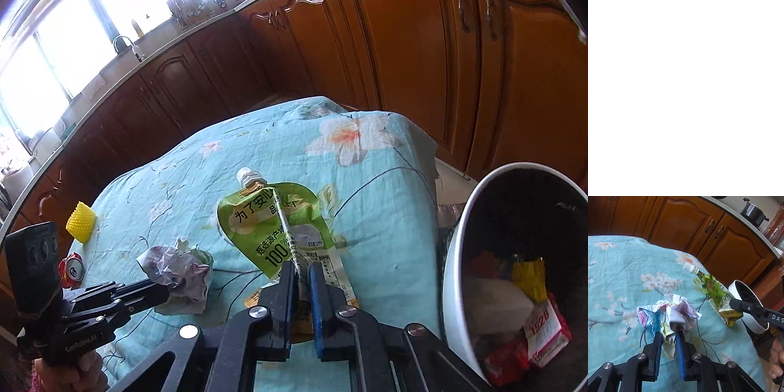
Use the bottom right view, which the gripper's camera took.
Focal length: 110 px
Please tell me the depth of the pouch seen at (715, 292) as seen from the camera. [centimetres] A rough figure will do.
It's about 21 centimeters away.

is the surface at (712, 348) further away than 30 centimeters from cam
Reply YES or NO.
NO

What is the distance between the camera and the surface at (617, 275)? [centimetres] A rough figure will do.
The depth is 18 centimeters.

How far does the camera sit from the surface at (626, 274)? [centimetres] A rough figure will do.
19 centimeters.

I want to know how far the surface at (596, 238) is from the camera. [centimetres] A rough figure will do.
30 centimeters or so.

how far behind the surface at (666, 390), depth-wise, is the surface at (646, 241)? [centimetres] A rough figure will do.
34 centimeters.

